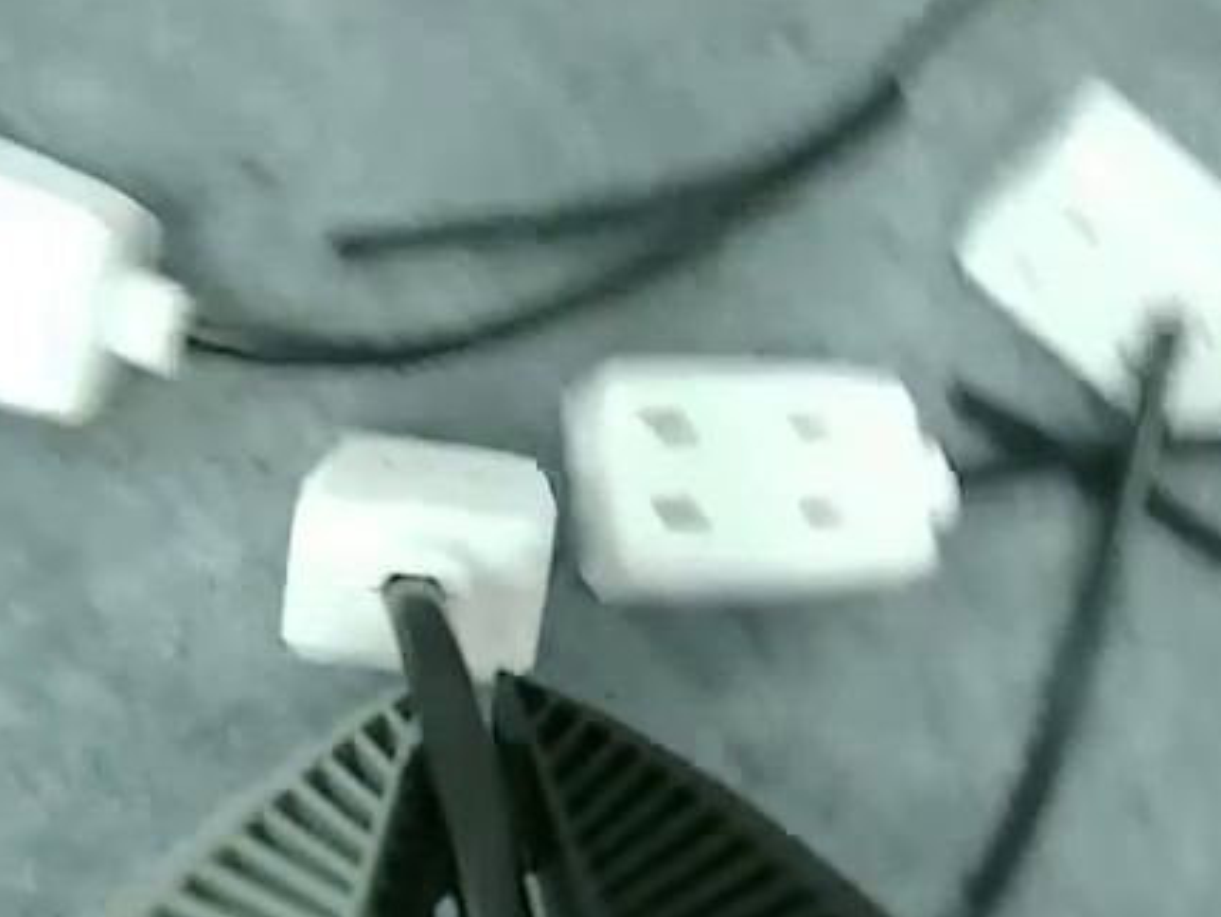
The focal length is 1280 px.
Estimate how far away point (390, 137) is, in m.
0.199
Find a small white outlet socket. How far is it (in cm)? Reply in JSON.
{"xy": [455, 515], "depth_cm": 15.5}
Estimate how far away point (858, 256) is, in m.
0.212
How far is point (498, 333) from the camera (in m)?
0.194
